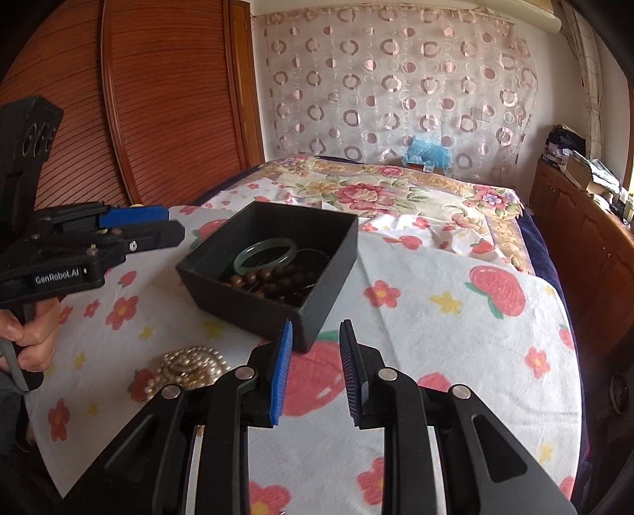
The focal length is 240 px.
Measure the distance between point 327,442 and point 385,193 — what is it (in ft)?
3.459

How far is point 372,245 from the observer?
287 millimetres

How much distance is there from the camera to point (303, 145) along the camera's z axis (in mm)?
2031

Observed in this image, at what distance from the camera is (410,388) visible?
0.067m

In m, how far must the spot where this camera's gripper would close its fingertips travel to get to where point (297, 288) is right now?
0.085

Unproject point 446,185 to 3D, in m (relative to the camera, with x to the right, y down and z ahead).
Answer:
(0.660, -0.410, 1.059)

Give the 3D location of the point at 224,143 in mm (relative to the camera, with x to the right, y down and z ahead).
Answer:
(-479, -650, 1103)

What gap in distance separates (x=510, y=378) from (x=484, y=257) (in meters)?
0.520

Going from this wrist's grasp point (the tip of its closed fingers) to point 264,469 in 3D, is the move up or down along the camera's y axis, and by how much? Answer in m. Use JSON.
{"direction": "down", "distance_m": 0.095}

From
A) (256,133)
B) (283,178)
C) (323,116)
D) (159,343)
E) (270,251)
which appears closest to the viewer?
(159,343)

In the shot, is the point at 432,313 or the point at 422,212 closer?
the point at 432,313

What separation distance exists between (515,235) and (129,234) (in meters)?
1.128

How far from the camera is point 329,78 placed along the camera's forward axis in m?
1.544

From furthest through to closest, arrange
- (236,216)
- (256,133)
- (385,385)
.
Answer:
(256,133) → (236,216) → (385,385)

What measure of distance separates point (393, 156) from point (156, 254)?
1957 millimetres

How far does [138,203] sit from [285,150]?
1.679m

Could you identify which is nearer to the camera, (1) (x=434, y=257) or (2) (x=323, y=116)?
(1) (x=434, y=257)

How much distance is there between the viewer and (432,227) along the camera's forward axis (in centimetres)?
79.8

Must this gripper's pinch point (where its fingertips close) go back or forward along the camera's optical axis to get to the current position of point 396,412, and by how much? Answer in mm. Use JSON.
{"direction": "back", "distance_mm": 72}

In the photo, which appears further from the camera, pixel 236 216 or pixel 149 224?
pixel 236 216

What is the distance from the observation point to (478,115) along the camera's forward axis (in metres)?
1.256

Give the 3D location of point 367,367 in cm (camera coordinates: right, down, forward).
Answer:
(1.9, 3.7, 8.2)

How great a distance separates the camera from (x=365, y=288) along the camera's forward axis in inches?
9.24

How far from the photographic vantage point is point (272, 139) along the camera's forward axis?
2.090 m

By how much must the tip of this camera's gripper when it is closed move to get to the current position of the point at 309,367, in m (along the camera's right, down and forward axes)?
(-0.006, 0.040, 0.046)

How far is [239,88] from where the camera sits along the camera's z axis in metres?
1.019
